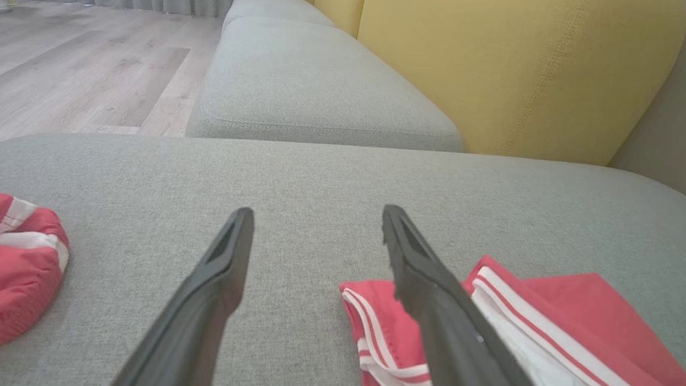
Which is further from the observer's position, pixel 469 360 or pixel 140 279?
pixel 140 279

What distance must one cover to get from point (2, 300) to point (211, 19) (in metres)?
3.604

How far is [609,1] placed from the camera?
0.543m

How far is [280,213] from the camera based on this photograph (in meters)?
0.298

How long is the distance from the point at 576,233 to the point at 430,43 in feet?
2.379

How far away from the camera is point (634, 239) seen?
375mm

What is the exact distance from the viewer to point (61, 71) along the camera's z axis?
55.88 inches

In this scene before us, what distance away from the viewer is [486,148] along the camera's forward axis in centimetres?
72.1

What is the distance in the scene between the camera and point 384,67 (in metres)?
0.986

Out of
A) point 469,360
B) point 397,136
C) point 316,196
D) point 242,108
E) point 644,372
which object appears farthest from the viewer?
point 397,136

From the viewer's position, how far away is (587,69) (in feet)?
1.937

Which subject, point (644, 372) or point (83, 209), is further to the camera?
point (83, 209)

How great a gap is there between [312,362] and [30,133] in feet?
4.328

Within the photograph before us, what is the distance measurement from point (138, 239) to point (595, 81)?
2.466 feet

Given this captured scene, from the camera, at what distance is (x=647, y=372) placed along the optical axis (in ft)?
0.670

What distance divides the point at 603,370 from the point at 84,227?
36.5cm

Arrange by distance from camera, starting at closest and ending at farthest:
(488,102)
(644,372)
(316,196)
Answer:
1. (644,372)
2. (316,196)
3. (488,102)

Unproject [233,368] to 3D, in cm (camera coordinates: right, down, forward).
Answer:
(-6.3, 10.2, 18.4)

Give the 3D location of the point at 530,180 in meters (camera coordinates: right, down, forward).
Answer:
(0.251, -0.016, 0.455)

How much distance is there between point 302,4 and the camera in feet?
7.127

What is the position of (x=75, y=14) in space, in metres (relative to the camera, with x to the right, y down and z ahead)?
(-2.235, -1.505, 2.464)

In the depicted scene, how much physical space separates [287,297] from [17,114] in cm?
144.5

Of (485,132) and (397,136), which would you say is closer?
(397,136)
